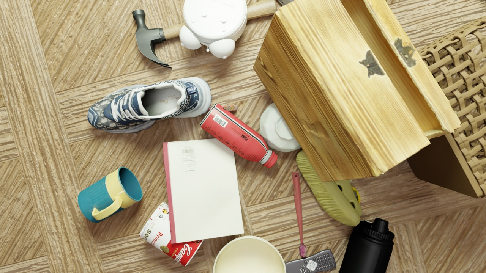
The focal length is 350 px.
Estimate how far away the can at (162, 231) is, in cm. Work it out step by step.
Edges: (149, 217), (197, 251)
Real size parallel to the image plane ≈ 12.5 cm
Apparent size = sqrt((197 - 149)^2 + (251 - 217)^2) = 59 px
Depth = focal length * real size / apparent size = 350 * 12.5 / 59 = 74.2 cm
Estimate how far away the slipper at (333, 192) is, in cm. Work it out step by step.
Edges: (301, 150), (356, 225)
Real size parallel to the image plane ≈ 19.8 cm
Apparent size = sqrt((356 - 301)^2 + (225 - 150)^2) = 93 px
Depth = focal length * real size / apparent size = 350 * 19.8 / 93 = 74.5 cm
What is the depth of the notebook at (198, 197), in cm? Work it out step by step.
Edges: (198, 139), (208, 239)
Real size parallel to the image plane ≈ 20.9 cm
Apparent size = sqrt((208 - 198)^2 + (239 - 139)^2) = 100 px
Depth = focal length * real size / apparent size = 350 * 20.9 / 100 = 73.1 cm
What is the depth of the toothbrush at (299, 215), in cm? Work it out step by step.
Edges: (295, 171), (303, 258)
Real size parallel to the image plane ≈ 19.2 cm
Apparent size = sqrt((303 - 295)^2 + (258 - 171)^2) = 87 px
Depth = focal length * real size / apparent size = 350 * 19.2 / 87 = 77.2 cm
